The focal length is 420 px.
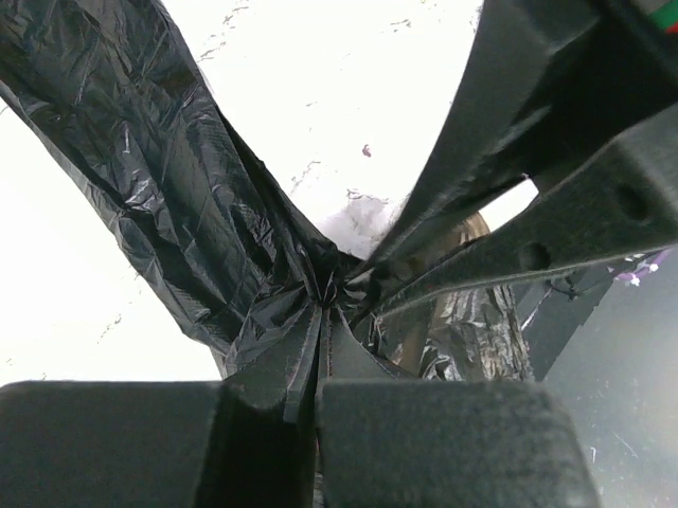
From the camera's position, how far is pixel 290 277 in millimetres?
148

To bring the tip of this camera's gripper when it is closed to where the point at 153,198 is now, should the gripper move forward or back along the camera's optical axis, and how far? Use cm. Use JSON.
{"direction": "forward", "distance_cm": 2.9}

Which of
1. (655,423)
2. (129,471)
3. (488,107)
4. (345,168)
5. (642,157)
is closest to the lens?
(129,471)

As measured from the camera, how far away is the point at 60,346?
22.6 centimetres

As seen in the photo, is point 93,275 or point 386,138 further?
point 386,138

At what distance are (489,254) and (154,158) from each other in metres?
0.14

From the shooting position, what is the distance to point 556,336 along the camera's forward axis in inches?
15.83

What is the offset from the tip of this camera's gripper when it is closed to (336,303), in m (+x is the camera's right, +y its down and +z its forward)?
(0.005, -0.003, -0.002)

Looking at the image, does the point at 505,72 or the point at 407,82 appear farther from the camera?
the point at 407,82

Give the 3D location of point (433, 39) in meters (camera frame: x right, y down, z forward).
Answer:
(0.072, -0.172, 0.323)

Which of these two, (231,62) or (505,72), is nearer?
(505,72)

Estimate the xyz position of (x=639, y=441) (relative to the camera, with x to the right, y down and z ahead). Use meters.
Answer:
(0.343, 0.212, 0.475)

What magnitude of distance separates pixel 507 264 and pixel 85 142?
0.18 m

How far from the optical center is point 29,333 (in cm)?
22.0

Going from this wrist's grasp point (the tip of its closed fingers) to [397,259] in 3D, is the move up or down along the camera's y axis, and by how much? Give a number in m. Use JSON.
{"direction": "up", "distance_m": 0.019}

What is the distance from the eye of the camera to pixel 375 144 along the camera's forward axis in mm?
306

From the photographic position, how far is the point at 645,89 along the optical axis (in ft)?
0.25

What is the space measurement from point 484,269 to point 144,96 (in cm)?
15.8

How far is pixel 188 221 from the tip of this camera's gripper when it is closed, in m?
0.07

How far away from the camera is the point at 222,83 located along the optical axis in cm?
25.6

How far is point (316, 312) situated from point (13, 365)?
0.19 meters

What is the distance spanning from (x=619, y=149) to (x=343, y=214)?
9.11 inches

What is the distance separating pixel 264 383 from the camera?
78mm

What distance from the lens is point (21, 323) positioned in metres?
0.22

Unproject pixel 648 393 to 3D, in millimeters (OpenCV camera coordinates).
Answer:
(357, 156, 478)

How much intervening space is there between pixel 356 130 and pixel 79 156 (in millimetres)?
178

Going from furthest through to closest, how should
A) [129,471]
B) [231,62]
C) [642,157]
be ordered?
[231,62]
[642,157]
[129,471]
